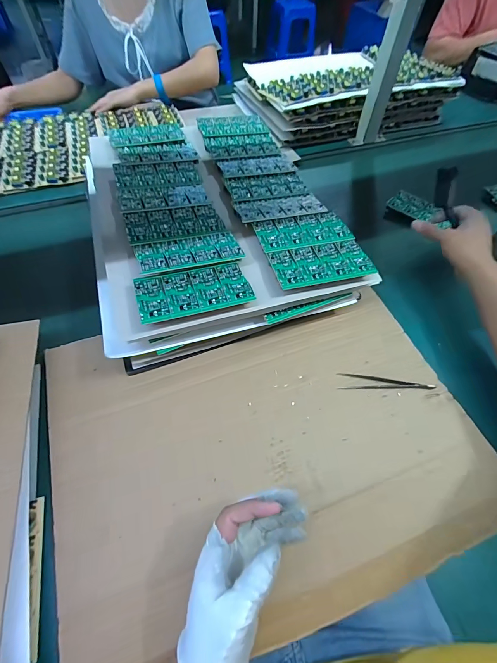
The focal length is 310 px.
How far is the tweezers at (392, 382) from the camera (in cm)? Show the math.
Edges: (338, 374), (435, 388)
True span parallel to the image plane ~ 13.4 cm
Apparent span = sqrt((435 - 338)**2 + (388 - 374)**2) = 98 px
Depth = focal length * true span / apparent span = 310 * 13.4 / 98 = 42.4 cm
